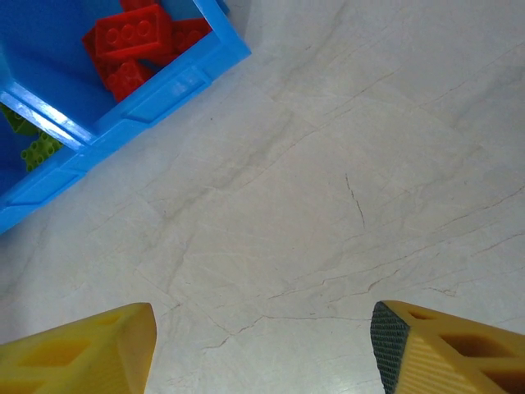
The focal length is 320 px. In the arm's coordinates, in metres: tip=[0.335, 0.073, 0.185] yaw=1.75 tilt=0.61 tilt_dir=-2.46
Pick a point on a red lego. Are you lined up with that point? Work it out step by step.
Red lego: pixel (139, 33)
Going straight down, the gripper lands at: (331, 255)
Gap right in the image ≈ -0.142 m
Gap up in the image ≈ 0.181 m
Image right, in the arm's axes = (cos(yaw), sin(yaw)) = (cos(1.75), sin(1.75)) = (-0.178, 0.984)
Image up, in the arm's axes = (-sin(yaw), cos(yaw)) = (-0.984, -0.178)
Move = gap right * image right + gap up * image up = -0.142 * (-0.178, 0.984) + 0.181 * (-0.984, -0.178) = (-0.153, -0.172) m
Goal = tip + move = (0.335, 0.073) + (-0.153, -0.172) = (0.182, -0.099) m
Length of the move = sqrt((-0.153)^2 + (-0.172)^2) = 0.230 m
Lined up (within 0.02 m)? 0.230 >= 0.02, so no
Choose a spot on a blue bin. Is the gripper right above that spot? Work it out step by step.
Blue bin: pixel (50, 81)
Going straight down, the gripper lands at: (331, 255)
Gap right in the image ≈ -0.199 m
Gap up in the image ≈ 0.137 m
Image right, in the arm's axes = (cos(yaw), sin(yaw)) = (cos(1.75), sin(1.75)) = (-0.178, 0.984)
Image up, in the arm's axes = (-sin(yaw), cos(yaw)) = (-0.984, -0.178)
Move = gap right * image right + gap up * image up = -0.199 * (-0.178, 0.984) + 0.137 * (-0.984, -0.178) = (-0.099, -0.220) m
Goal = tip + move = (0.335, 0.073) + (-0.099, -0.220) = (0.236, -0.147) m
Length of the move = sqrt((-0.099)^2 + (-0.220)^2) = 0.241 m
Lined up (within 0.02 m)? 0.241 >= 0.02, so no
